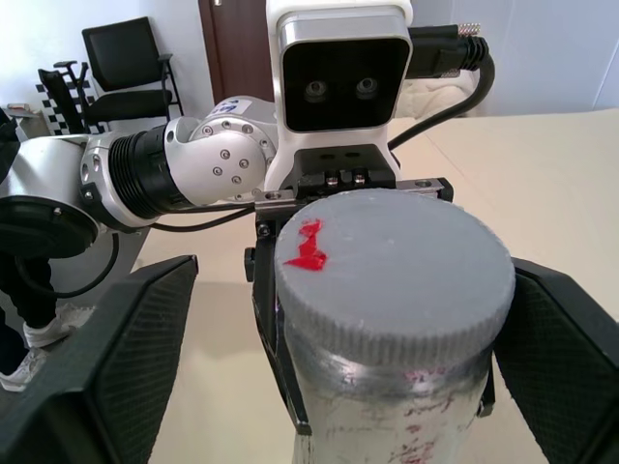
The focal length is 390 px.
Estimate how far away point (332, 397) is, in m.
0.075
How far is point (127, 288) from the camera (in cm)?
7.4
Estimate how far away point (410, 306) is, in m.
0.066
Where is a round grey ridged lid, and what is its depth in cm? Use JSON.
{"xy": [392, 276], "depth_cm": 7.1}
